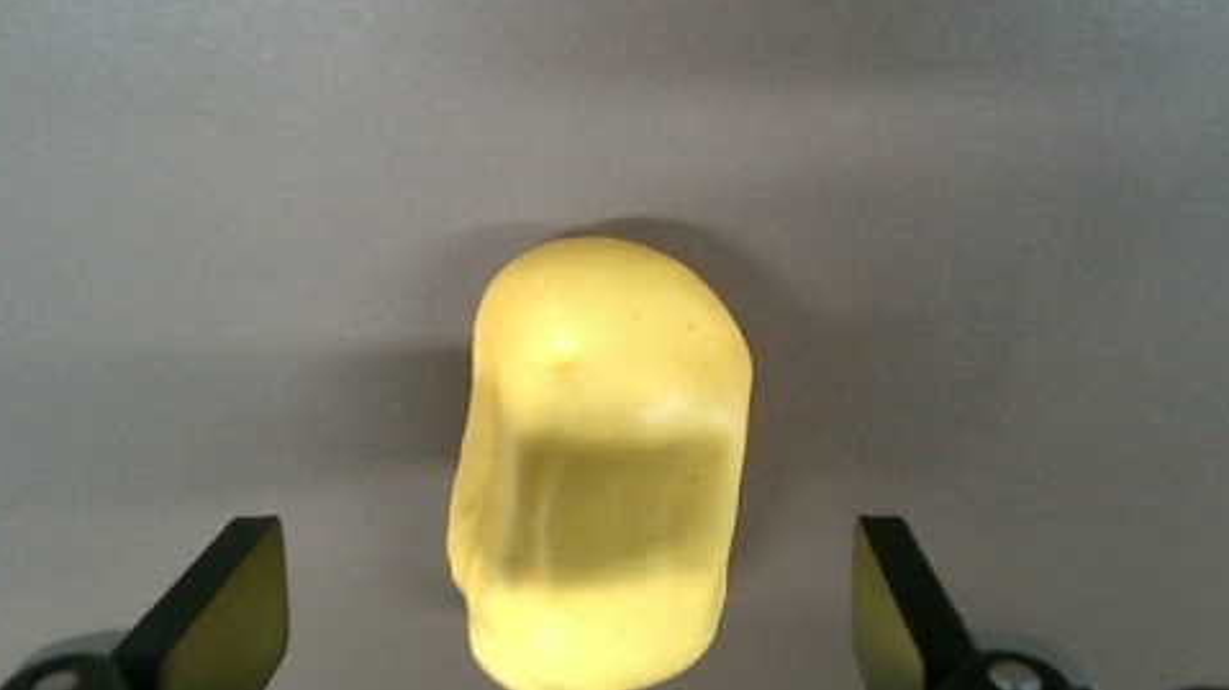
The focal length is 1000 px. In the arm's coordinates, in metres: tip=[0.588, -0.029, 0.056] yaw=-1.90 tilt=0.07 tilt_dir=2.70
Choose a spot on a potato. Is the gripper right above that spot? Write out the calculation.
Potato: pixel (601, 480)
Going straight down, the gripper lands at: (573, 571)
Offset right in the image ≈ 0.006 m
Offset up in the image ≈ 0.017 m
Image right, in the arm's axes = (cos(yaw), sin(yaw)) = (cos(-1.90), sin(-1.90)) = (-0.323, -0.946)
Image up, in the arm's axes = (-sin(yaw), cos(yaw)) = (0.946, -0.323)
Move = offset right * image right + offset up * image up = 0.006 * (-0.323, -0.946) + 0.017 * (0.946, -0.323) = (0.014, -0.011) m
Goal = tip + move = (0.588, -0.029) + (0.014, -0.011) = (0.602, -0.040) m
Distance to move = sqrt(0.014^2 + (-0.011)^2) = 0.018 m
Lined up (within 0.02 m)? 0.018 < 0.02, so yes
